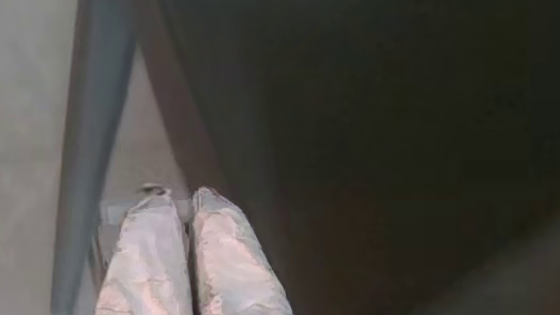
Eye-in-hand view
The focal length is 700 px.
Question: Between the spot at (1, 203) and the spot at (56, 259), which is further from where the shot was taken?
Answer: The spot at (1, 203).

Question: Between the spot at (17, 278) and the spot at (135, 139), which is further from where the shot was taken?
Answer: The spot at (135, 139).

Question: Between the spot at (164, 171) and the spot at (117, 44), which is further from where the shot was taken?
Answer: The spot at (164, 171).

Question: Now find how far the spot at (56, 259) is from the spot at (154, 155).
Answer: About 343 millimeters.

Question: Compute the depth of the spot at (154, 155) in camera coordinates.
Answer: About 1049 millimeters.

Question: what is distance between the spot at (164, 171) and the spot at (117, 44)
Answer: About 542 millimeters.

